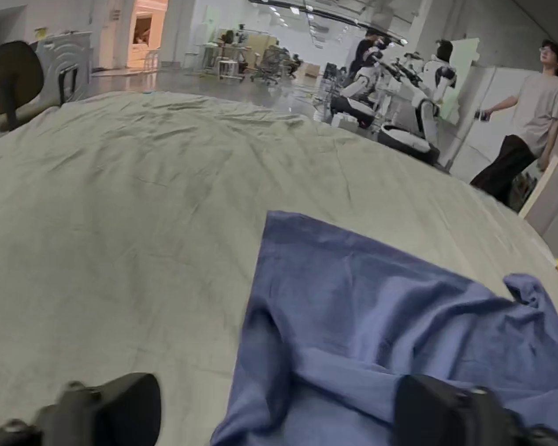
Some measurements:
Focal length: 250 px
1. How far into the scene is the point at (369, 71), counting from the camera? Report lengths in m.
3.294 metres
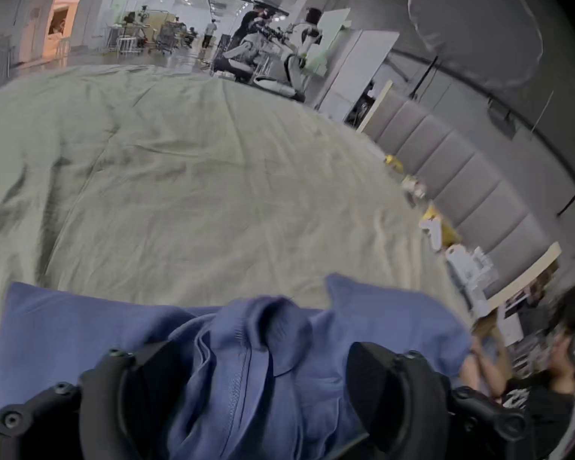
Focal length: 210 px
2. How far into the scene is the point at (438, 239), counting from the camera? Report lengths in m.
0.547 metres
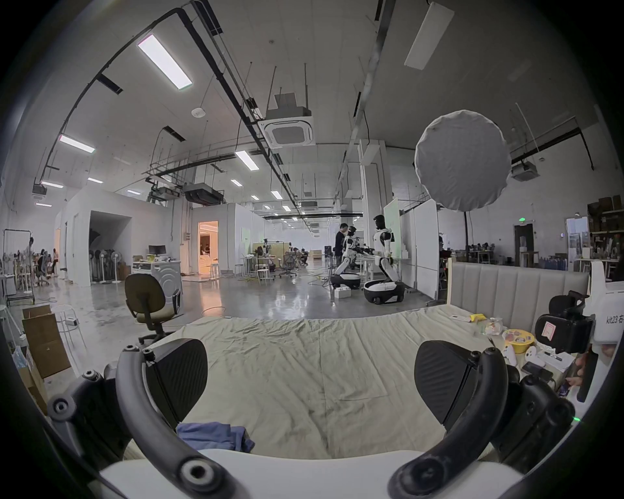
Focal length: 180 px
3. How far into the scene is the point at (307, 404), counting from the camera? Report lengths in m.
0.451 metres
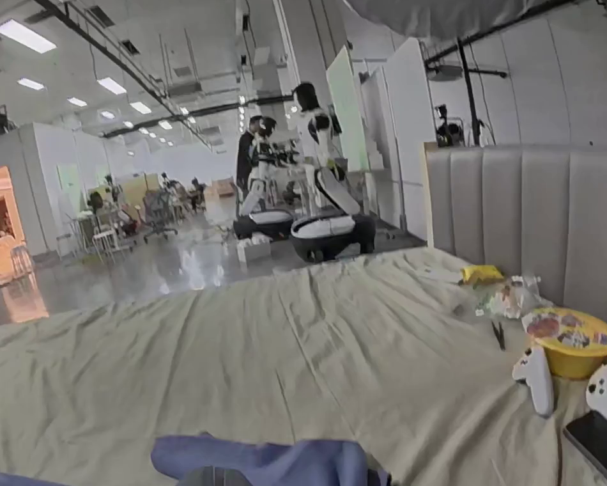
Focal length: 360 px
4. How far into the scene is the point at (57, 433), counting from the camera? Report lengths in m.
0.434 metres
